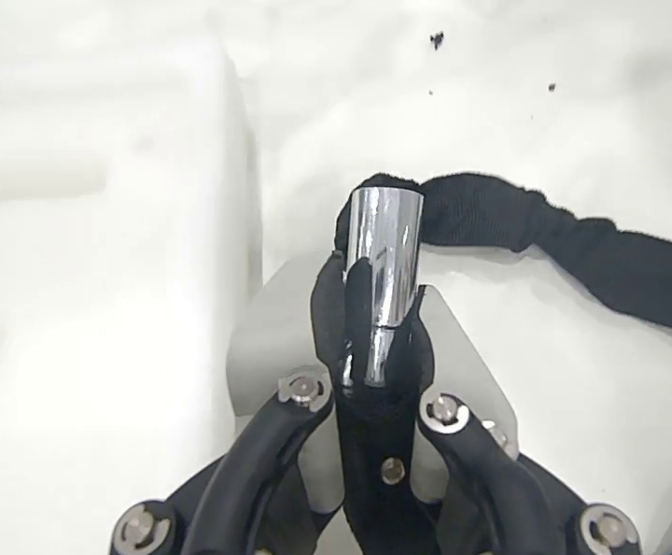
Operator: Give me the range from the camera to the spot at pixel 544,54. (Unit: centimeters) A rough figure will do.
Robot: 26 centimeters
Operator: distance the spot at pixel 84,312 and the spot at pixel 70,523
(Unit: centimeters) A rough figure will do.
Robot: 7 centimeters
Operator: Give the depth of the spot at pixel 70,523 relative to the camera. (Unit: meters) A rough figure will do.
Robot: 0.13 meters
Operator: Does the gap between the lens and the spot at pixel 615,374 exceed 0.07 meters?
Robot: Yes
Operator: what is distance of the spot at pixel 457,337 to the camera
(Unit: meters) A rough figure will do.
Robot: 0.11 meters
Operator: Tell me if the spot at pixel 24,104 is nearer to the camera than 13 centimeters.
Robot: No
